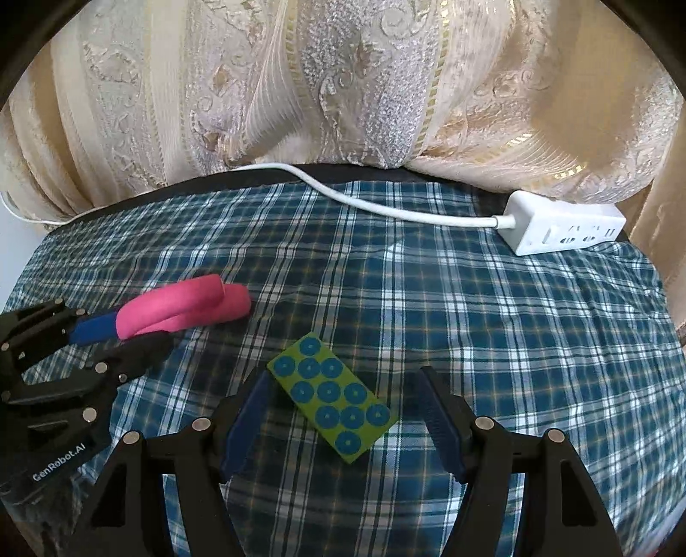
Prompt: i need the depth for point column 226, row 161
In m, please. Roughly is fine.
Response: 0.26 m.

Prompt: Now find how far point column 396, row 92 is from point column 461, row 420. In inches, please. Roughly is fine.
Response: Approximately 8 in.

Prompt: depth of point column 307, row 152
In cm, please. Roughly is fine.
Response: Around 25 cm.

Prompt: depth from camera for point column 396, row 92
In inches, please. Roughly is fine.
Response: Approximately 5 in.

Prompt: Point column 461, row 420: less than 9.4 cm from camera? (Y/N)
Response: Y

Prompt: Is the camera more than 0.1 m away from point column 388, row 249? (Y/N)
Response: Y

